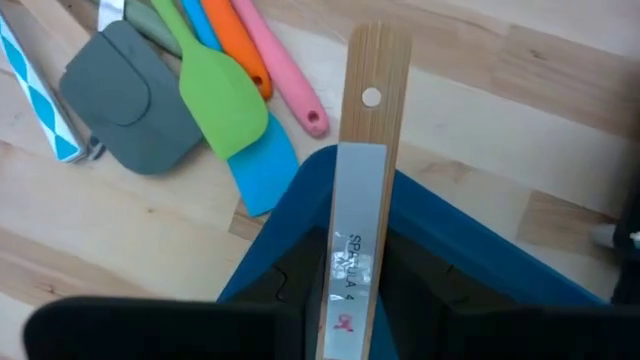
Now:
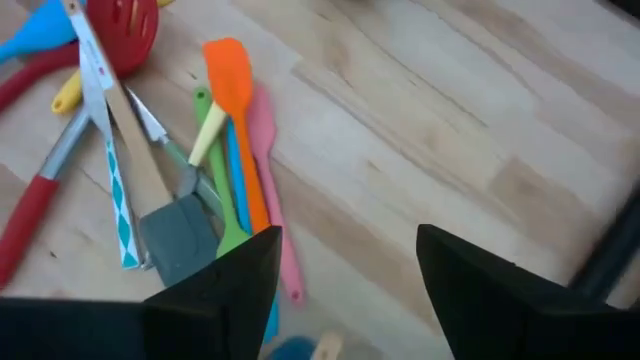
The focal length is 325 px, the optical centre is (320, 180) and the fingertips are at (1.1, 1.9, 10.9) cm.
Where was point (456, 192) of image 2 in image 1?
out of view
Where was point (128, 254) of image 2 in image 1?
[59, 138]
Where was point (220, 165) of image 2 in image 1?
out of view
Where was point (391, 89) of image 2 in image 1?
out of view
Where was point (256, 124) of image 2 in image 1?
out of view
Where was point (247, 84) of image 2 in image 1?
out of view
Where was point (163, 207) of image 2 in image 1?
[83, 48]
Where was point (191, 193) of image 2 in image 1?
[119, 23]
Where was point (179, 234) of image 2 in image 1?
[117, 81]
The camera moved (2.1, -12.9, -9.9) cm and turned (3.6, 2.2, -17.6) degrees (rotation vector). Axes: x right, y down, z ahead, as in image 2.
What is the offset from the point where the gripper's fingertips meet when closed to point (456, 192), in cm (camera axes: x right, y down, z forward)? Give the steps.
Same point in image 1: out of view, so can't triangulate
Depth by eye ≈ 30.5 cm
Right of the camera = (x − centre x) × depth / focal length = (456 − 320) × 30.5 / 325 = 12.8 cm
Down from the camera = (y − centre y) × depth / focal length = (192 − 180) × 30.5 / 325 = 1.1 cm
Offset = (right, down, depth) − fingertips = (12.8, 1.1, 30.5) − (1.1, 1.9, 10.9) = (11.7, -0.8, 19.6) cm
If I closed now, would that point be between the fingertips? no
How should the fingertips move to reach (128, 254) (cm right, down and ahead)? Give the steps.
Same point in image 1: (59, 138)
Lens distortion: small
With the camera's turn undone = (59, 138) rotated by (-3.6, -2.2, 17.6) degrees = (64, 77)
Shift in y = 77 − 254 = -177 px
Pixels from centre = 77 − 180 = -103 px
Depth = (focal length × move down − pixels from centre × move ahead) / shift = (325 × (-12.9) − (-103) × (-9.9)) / (-177) = (-4192.5 − 1019.7) / (-177) = -5212.2 / (-177) = 29.4 cm
Right of the camera = (x − centre x) × depth / focal length = (128 − 320) × 29.4 / 325 = -17.4 cm
Down from the camera = (y − centre y) × depth / focal length = (254 − 180) × 29.4 / 325 = 6.7 cm
Offset = (right, down, depth) − fingertips = (-17.4, 6.7, 29.4) − (1.1, 1.9, 10.9) = (-18.5, 4.8, 18.5) cm
If I closed now, would that point be between the fingertips? no
